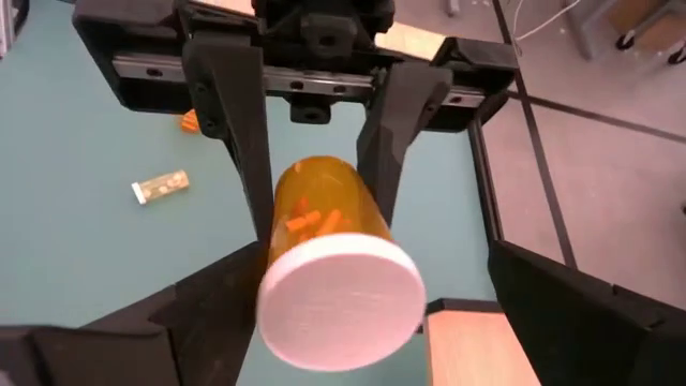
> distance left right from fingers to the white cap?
1.1cm to the left
